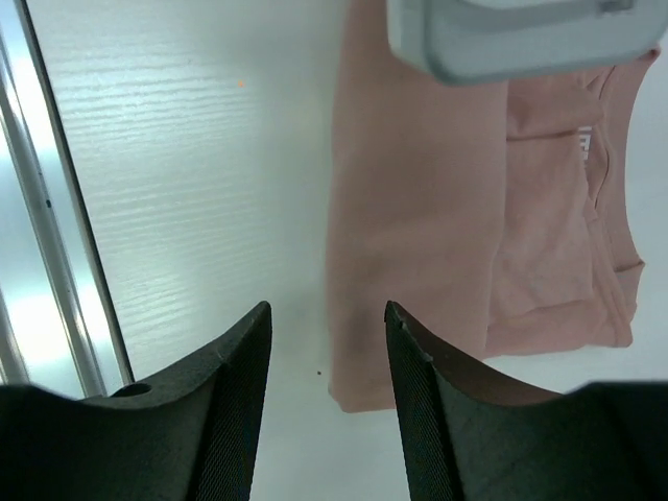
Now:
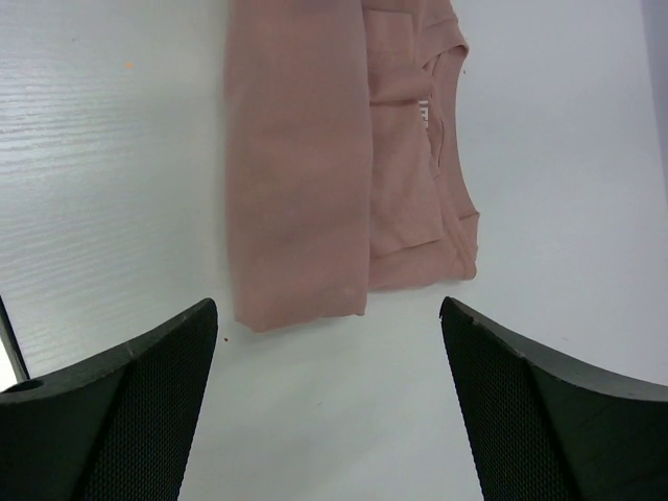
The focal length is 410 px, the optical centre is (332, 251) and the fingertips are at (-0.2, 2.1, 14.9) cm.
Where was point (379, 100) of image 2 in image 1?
[527, 135]
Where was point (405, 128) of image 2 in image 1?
[557, 167]
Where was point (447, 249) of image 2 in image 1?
[595, 311]
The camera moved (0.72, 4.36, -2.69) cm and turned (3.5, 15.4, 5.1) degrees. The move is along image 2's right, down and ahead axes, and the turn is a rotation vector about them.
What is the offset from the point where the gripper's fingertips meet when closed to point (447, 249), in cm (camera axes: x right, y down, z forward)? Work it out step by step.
In image 1: (595, 311)
Lens distortion: small
Corrected for the turn = (595, 311) rotated by (-3.5, -15.4, -5.1) degrees = (466, 312)
Parallax in y = 312 - 249 = 63 px
Pixels from centre = 312 - 251 = 61 px
Depth = (focal length × move down - pixels from centre × move ahead) / parallax = (410 × 4.36 - 61 × (-2.69)) / 63 = (1787.6 - (-164.09)) / 63 = 1951.69 / 63 = 31.0 cm
Right of the camera = (x - centre x) × depth / focal length = (447 - 332) × 31.0 / 410 = 8.7 cm
Down from the camera = (y - centre y) × depth / focal length = (249 - 251) × 31.0 / 410 = -0.2 cm
Offset = (right, down, depth) - fingertips = (8.7, -0.2, 31.0) - (-0.2, 2.1, 14.9) = (8.9, -2.3, 16.1) cm
Is that point where the fingertips would close? no
